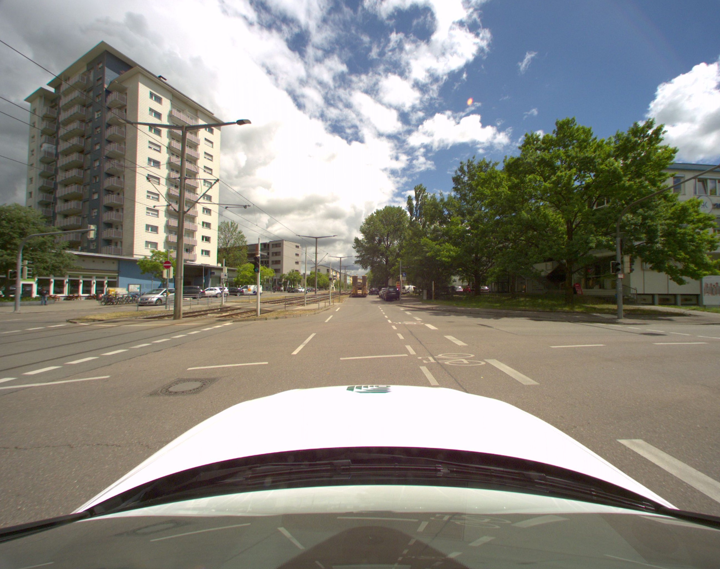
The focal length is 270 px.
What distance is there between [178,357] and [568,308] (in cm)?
1995

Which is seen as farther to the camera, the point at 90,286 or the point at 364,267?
the point at 364,267

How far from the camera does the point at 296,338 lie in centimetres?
831

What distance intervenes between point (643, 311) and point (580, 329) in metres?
9.91

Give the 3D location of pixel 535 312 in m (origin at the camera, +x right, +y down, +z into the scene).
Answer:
(9.78, 1.69, 15.41)

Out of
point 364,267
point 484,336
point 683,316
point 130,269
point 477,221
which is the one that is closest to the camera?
point 484,336

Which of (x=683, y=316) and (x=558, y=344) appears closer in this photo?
(x=558, y=344)

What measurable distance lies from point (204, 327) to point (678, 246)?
22386 millimetres

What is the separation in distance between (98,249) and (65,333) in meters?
48.2

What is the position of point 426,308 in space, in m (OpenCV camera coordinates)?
(4.39, 1.83, 19.24)

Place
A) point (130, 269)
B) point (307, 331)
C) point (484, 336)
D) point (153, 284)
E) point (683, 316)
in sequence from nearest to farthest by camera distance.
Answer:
point (484, 336), point (307, 331), point (683, 316), point (130, 269), point (153, 284)

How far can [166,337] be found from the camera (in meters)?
8.60

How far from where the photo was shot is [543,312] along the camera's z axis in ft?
50.1

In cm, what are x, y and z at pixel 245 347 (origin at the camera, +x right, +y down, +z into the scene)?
(-316, 169, 713)

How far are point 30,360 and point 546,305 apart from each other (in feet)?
78.5

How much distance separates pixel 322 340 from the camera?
7.93 metres

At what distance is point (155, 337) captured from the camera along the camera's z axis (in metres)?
8.58

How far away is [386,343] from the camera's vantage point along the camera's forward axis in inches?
289

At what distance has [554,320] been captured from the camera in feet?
42.0

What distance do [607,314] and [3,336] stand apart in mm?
26010

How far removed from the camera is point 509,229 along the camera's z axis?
17350 mm

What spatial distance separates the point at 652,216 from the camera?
13194 millimetres

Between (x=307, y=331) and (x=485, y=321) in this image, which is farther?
(x=485, y=321)
